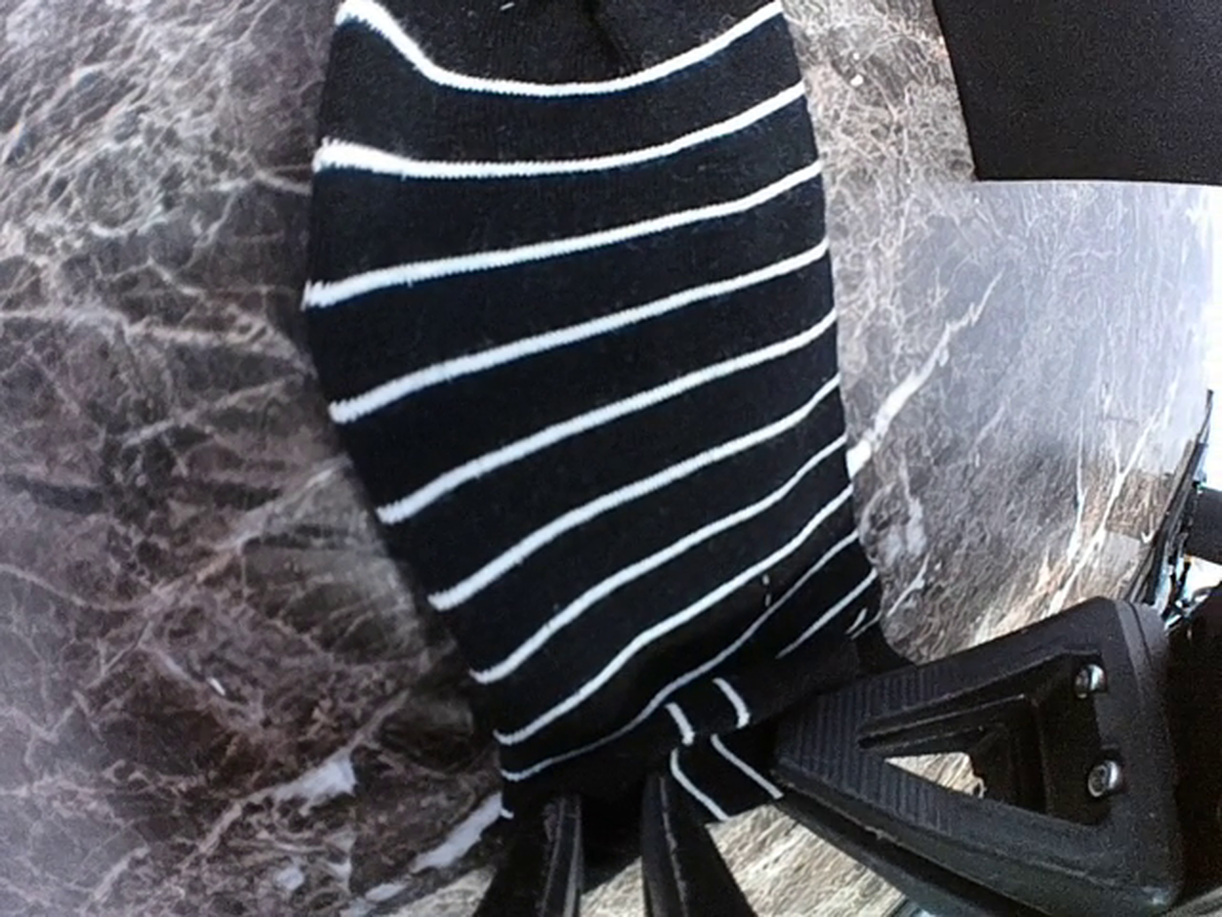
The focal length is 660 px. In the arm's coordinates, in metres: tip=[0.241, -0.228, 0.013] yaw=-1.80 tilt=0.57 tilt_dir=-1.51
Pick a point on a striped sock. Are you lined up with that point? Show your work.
Striped sock: at (569, 316)
Where the gripper would land: (609, 803)
Error right in the picture ≈ 0.000 m
Error up in the picture ≈ 0.070 m
Picture right, in the arm's axes = (cos(yaw), sin(yaw)) = (cos(-1.80), sin(-1.80)) = (-0.227, -0.974)
Picture up, in the arm's axes = (-sin(yaw), cos(yaw)) = (0.974, -0.227)
Move = error right × picture right + error up × picture up = 0.000 × (-0.227, -0.974) + 0.070 × (0.974, -0.227) = (0.068, -0.016) m
Goal = tip + move = (0.241, -0.228) + (0.068, -0.016) = (0.309, -0.244) m
Distance to move = √(0.068² + (-0.016)²) = 0.070 m
Lined up (within 0.02 m)? 0.070 ≥ 0.02, so no
